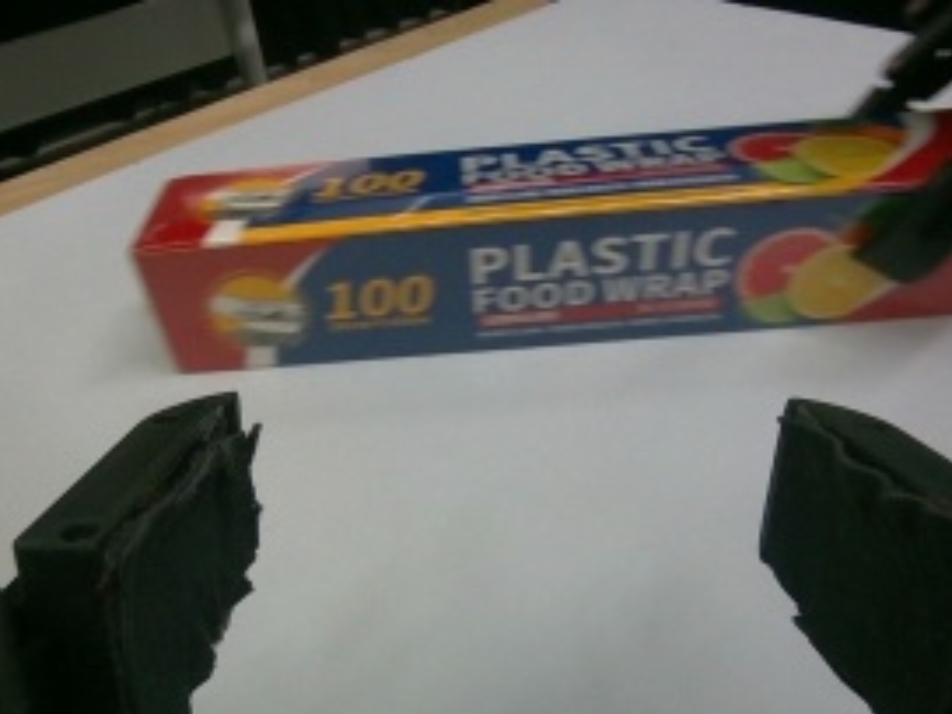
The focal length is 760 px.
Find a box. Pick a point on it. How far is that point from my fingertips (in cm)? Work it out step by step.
Where the fingertips would meet: at (502, 470), depth ≈ 11.4 cm
Box: at (677, 232), depth ≈ 24.6 cm
Ahead = object depth - fingertip depth = 24.6 - 11.4 = 13.2 cm
Right of the fingertips ≈ 6.8 cm
Down from the fingertips ≈ -6.8 cm
Distance = sqrt(ahead^2 + right^2 + down^2) = sqrt(13.2^2 + 6.8^2 + (-6.8)^2) = 16.3 cm
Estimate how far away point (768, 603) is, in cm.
19.3
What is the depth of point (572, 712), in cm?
17.7
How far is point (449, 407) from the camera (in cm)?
25.6
